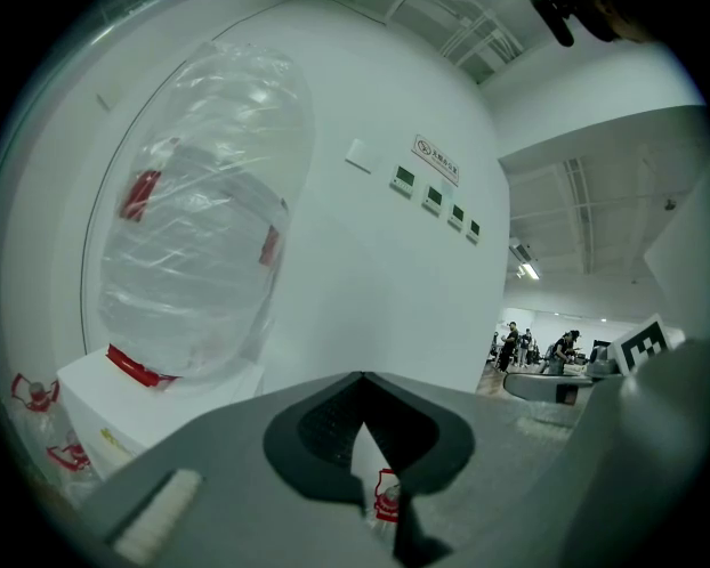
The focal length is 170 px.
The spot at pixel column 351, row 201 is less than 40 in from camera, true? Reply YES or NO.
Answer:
YES
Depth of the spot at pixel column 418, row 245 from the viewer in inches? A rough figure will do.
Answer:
Somewhere near 21 in.
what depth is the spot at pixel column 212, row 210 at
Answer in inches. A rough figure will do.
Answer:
6 in from the camera.
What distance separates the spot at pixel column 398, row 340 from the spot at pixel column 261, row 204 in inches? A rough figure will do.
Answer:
roughly 19 in
